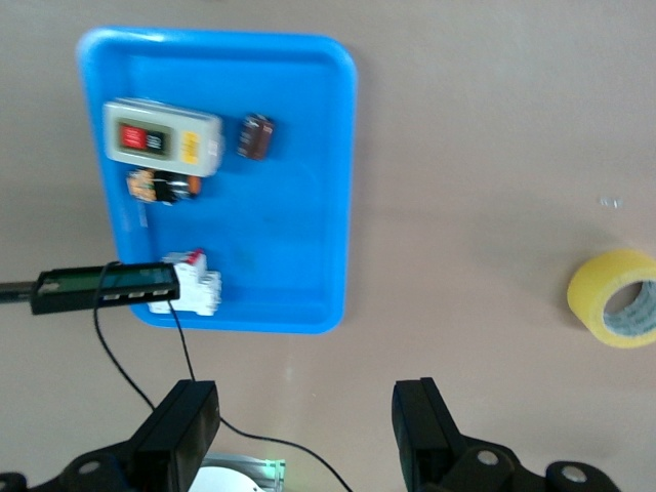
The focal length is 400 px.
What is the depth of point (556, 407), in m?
0.581
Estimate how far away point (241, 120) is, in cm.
42.1
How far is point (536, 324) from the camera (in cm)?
52.2
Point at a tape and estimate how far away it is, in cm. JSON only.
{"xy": [629, 328], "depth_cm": 48.5}
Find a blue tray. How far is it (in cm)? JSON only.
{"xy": [268, 219], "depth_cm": 46.8}
